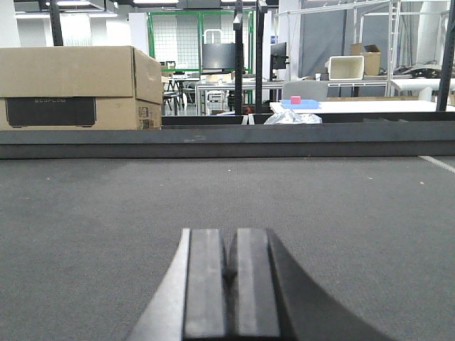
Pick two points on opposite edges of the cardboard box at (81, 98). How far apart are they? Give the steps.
True span ≈ 21.7 cm
Opposite edges: (81, 46), (81, 128)
Span in the image = 128 - 46 = 82 px
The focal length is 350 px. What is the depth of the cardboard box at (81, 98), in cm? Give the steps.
Distance from the camera = focal length · true span / span in the image = 350 · 21.7 / 82 = 92.6 cm
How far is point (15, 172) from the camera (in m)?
0.853
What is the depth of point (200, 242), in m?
0.101
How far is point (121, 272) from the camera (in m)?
0.434
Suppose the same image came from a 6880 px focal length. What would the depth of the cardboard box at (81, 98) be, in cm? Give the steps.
Distance from the camera = focal length · true span / span in the image = 6880 · 21.7 / 82 = 1820.7 cm
